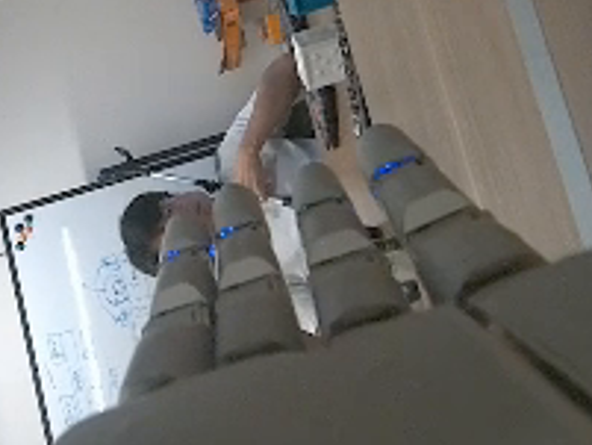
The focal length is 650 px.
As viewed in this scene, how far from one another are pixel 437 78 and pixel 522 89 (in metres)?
0.09

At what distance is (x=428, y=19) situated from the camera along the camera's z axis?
0.36 m

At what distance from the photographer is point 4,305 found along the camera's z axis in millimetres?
2225

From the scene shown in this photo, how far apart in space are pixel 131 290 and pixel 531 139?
1784 millimetres

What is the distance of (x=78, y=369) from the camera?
1948 mm

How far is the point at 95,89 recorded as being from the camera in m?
2.27

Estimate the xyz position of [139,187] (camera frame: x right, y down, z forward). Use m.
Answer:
(-0.472, -0.097, 1.959)

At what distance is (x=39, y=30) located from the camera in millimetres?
2255

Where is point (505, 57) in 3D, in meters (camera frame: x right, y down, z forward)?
(0.076, -0.060, 0.295)

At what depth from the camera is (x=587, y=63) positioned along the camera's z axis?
0.24 m

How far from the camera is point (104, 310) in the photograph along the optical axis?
1.96 metres

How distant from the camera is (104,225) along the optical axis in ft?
6.42

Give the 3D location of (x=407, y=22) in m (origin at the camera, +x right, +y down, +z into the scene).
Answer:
(0.055, -0.101, 0.392)

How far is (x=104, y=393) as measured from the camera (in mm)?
1955

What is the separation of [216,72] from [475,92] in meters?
2.05
